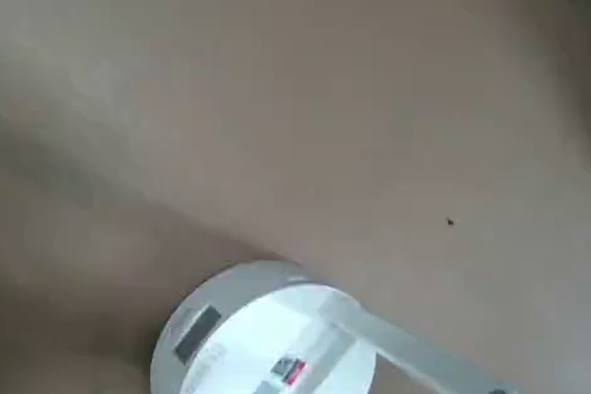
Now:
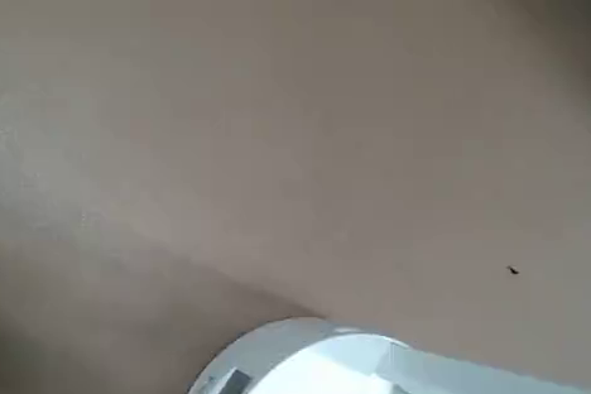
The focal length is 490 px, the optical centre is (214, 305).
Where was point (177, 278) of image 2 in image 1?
[167, 227]
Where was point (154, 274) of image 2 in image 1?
[148, 224]
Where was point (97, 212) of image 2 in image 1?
[104, 173]
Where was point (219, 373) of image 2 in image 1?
[195, 306]
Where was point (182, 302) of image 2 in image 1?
[170, 247]
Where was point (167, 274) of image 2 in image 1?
[159, 224]
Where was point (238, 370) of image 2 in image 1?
[210, 306]
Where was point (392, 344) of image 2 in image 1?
[332, 291]
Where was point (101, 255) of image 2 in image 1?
[106, 209]
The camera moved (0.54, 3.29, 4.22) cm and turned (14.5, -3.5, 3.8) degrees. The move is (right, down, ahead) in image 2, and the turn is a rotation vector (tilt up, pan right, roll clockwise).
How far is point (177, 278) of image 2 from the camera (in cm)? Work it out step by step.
Same point in image 1: (167, 227)
Lens distortion: small
Corrected for the turn = (167, 227) rotated by (-14.5, 3.5, -3.8) degrees = (197, 354)
Disparity in y = 354 - 278 = 76 px
Pixels from centre = 354 - 305 = 49 px
Depth = (focal length × move down - pixels from centre × move ahead) / disparity = (490 × 3.29 - 49 × 4.22) / 76 = (1612.1 - 206.78) / 76 = 1405.32 / 76 = 18.5 cm
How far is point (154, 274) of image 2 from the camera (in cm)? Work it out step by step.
Same point in image 1: (148, 224)
Lens distortion: small
Corrected for the turn = (148, 224) rotated by (-14.5, 3.5, -3.8) degrees = (178, 352)
Disparity in y = 352 - 274 = 78 px
Pixels from centre = 352 - 305 = 47 px
Depth = (focal length × move down - pixels from centre × move ahead) / disparity = (490 × 3.29 - 47 × 4.22) / 78 = (1612.1 - 198.34) / 78 = 1413.76 / 78 = 18.1 cm
